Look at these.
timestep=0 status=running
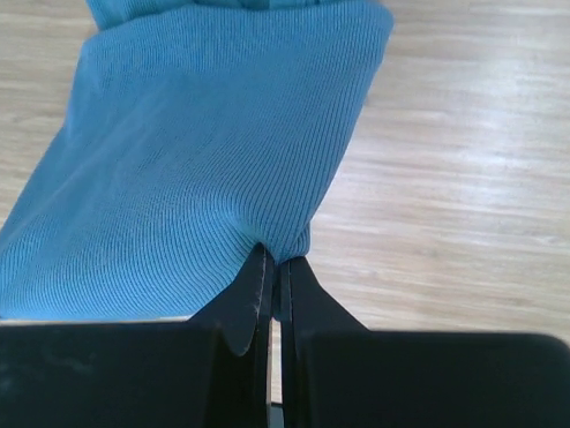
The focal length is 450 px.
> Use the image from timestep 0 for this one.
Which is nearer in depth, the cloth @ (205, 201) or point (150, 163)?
the cloth @ (205, 201)
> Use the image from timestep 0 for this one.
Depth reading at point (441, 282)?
29.2 cm
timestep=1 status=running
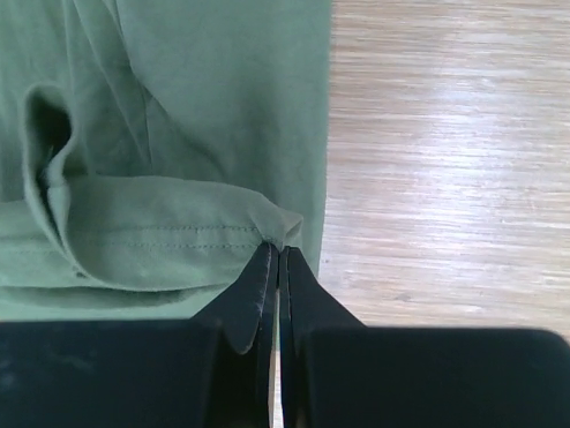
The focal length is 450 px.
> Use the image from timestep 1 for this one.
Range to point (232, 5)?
20.8 cm
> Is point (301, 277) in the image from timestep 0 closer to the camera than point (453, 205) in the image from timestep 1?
yes
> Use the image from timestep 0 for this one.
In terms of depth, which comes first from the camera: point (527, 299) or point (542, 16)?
point (542, 16)
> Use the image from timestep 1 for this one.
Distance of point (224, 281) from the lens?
15.4 cm
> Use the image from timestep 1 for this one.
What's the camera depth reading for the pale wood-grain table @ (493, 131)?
22.7 cm
